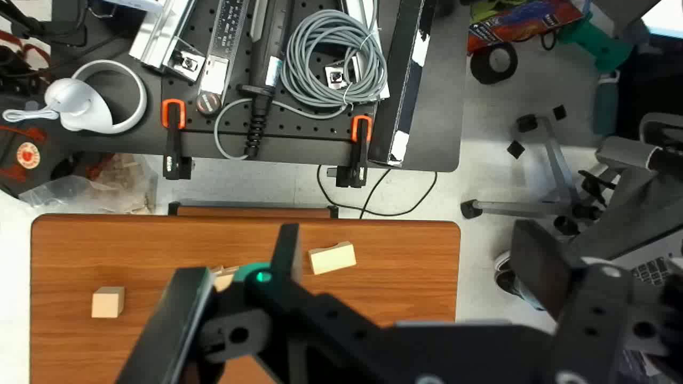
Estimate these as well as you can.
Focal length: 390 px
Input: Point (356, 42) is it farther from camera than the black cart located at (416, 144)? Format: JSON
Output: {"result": false}
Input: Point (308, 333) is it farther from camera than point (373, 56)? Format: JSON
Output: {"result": false}
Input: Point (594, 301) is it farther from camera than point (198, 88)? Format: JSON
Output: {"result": false}
